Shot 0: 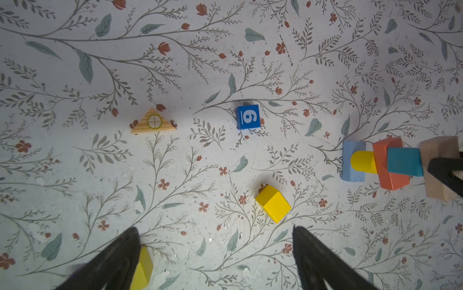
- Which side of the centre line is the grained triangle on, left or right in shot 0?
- Left
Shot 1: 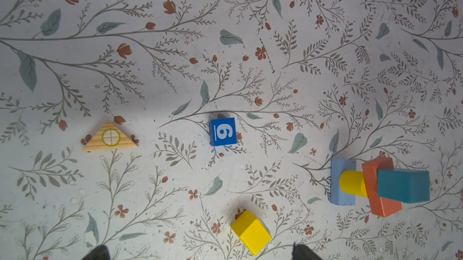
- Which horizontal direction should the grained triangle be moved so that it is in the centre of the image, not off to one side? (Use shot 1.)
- Right
